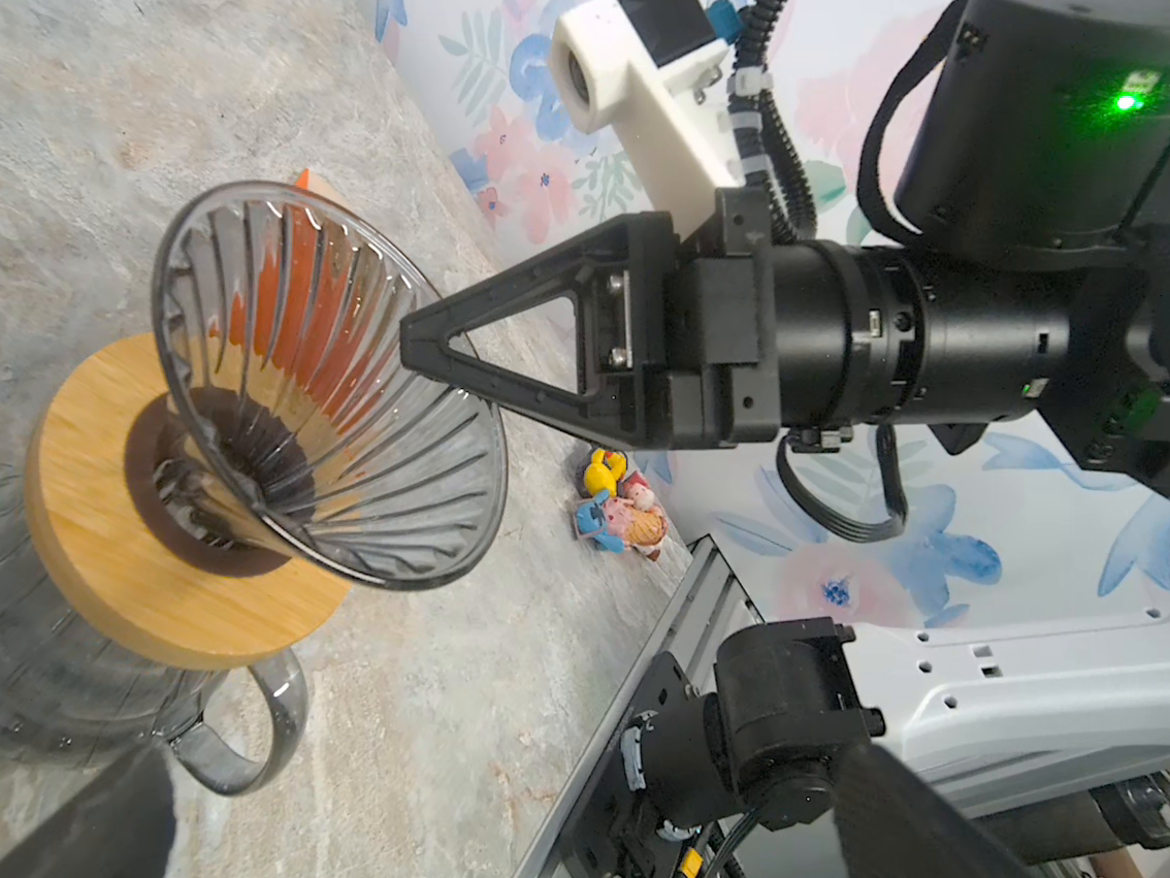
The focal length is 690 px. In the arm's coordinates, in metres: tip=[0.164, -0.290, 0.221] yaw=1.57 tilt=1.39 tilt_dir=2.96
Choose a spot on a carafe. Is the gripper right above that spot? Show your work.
Carafe: at (22, 658)
Spot straight below the gripper: below the picture
Gap right in the picture ≈ -0.038 m
Gap up in the picture ≈ 0.067 m
Picture right, in the arm's axes = (cos(yaw), sin(yaw)) = (cos(1.57), sin(1.57)) = (0.001, 1.000)
Picture up, in the arm's axes = (-sin(yaw), cos(yaw)) = (-1.000, 0.001)
Move = gap right * picture right + gap up * picture up = -0.038 * (0.001, 1.000) + 0.067 * (-1.000, 0.001) = (-0.067, -0.038) m
New position = tip + move = (0.164, -0.290) + (-0.067, -0.038) = (0.097, -0.328) m
Length of the move = sqrt((-0.067)^2 + (-0.038)^2) = 0.077 m
Lined up (within 0.02 m)? 0.077 >= 0.02, so no
